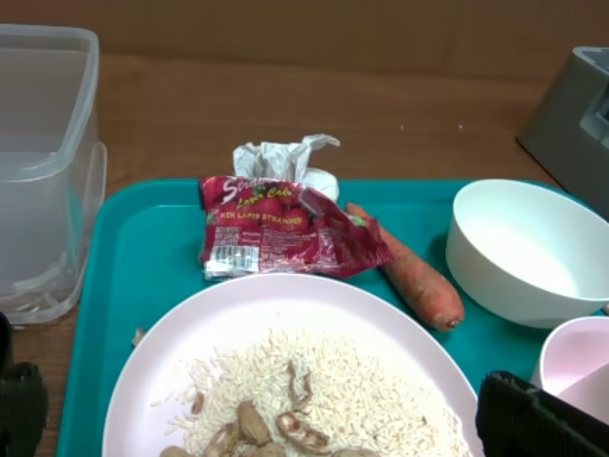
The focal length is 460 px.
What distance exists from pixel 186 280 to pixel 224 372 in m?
0.077

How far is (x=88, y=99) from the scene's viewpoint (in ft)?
0.816

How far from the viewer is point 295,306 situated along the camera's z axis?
0.276 metres

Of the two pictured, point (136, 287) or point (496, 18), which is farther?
point (496, 18)

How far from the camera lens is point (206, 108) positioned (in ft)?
1.573

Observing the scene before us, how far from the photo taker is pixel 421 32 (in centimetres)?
60.5

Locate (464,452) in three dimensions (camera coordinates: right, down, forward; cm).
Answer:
(7.9, 11.1, 23.2)

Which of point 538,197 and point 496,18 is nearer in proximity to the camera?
point 538,197

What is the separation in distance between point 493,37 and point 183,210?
51.0cm

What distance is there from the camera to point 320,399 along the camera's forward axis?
237 mm

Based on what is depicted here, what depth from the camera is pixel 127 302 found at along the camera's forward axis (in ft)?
0.895

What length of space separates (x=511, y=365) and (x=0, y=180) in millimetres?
303

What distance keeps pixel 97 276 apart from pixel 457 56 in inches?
22.20

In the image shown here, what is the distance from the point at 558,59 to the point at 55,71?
656mm

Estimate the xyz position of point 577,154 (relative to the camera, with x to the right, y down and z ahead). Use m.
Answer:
(0.262, -0.071, 0.459)

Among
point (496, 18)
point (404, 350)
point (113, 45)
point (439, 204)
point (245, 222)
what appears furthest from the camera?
point (496, 18)

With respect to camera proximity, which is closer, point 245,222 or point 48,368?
point 48,368

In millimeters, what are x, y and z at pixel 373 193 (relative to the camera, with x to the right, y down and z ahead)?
(58, -30, 393)

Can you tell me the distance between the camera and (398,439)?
9.09 inches

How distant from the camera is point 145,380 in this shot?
0.734ft

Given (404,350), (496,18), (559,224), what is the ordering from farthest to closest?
(496,18) → (559,224) → (404,350)

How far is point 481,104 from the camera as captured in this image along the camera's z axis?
1.968ft

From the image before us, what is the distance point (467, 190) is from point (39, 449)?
31.0 centimetres
